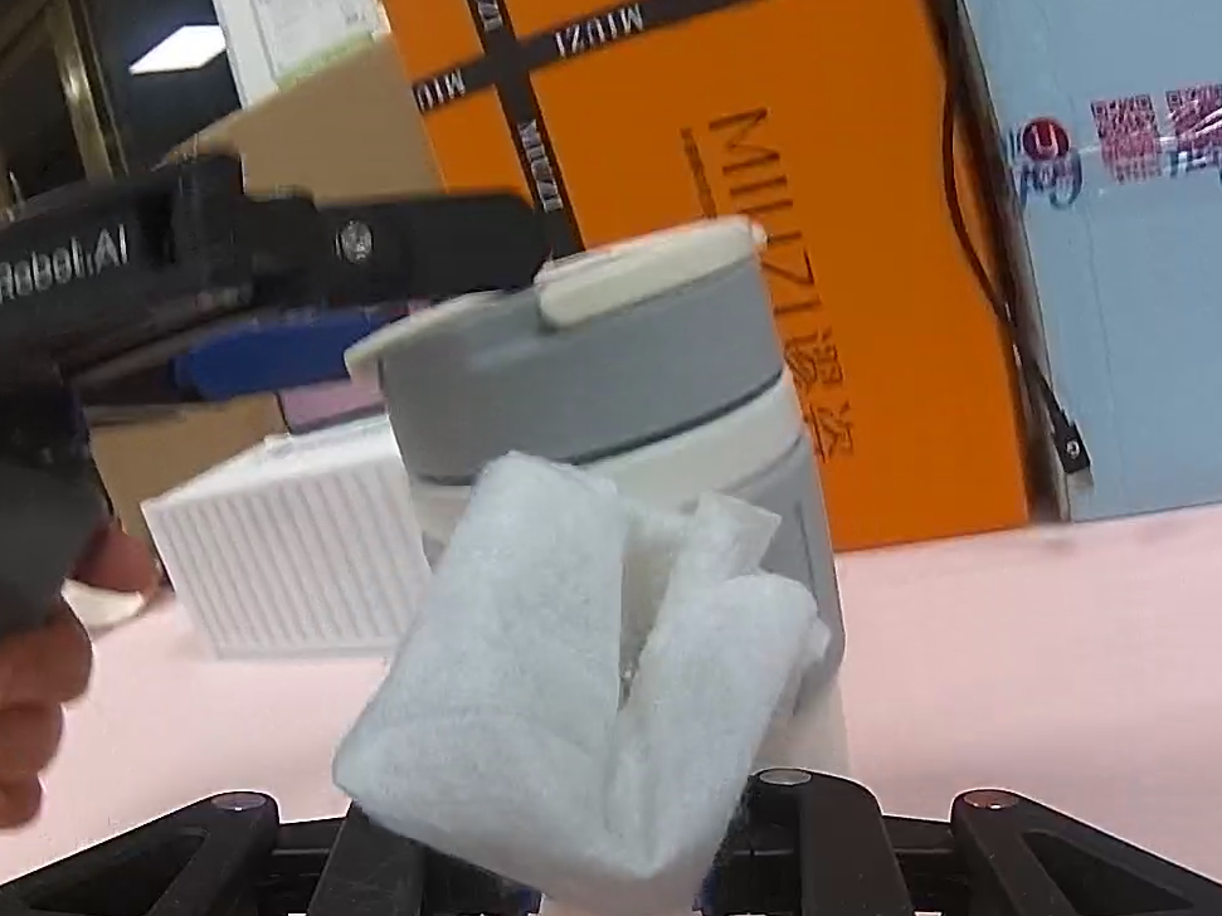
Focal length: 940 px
**Quick question, how long is the gray lid? In cm, please. Just the number.**
7.1

**What does the gray lid measure across? In cm, please. Just the number.**
3.3

**How far away from the viewer does the gray lid sit? In cm, please. Just the number.**
15.2

